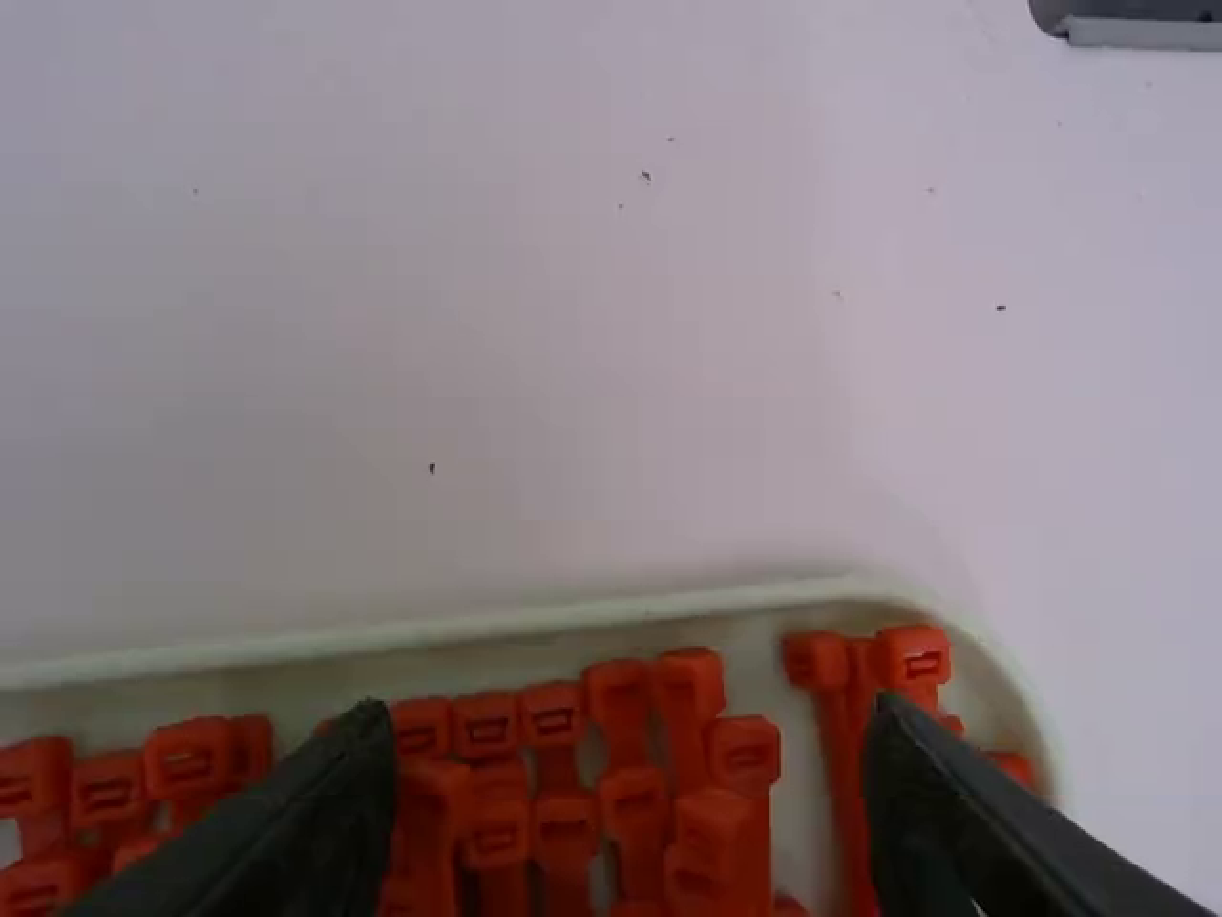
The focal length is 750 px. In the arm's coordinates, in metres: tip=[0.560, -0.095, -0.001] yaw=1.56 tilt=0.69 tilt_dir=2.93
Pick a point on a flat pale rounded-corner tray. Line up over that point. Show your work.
Flat pale rounded-corner tray: pixel (573, 616)
Going straight down, the gripper lands at: (618, 726)
Offset right in the picture ≈ -0.007 m
Offset up in the picture ≈ 0.016 m
Picture right, in the arm's axes = (cos(yaw), sin(yaw)) = (cos(1.56), sin(1.56)) = (0.011, 1.000)
Picture up, in the arm's axes = (-sin(yaw), cos(yaw)) = (-1.000, 0.011)
Move = offset right × picture right + offset up × picture up = -0.007 × (0.011, 1.000) + 0.016 × (-1.000, 0.011) = (-0.016, -0.007) m
New position = tip + move = (0.560, -0.095) + (-0.016, -0.007) = (0.544, -0.102) m
Length of the move = √((-0.016)² + (-0.007)²) = 0.017 m
Lined up before the move (within 0.02 m)? 0.017 < 0.02, so yes
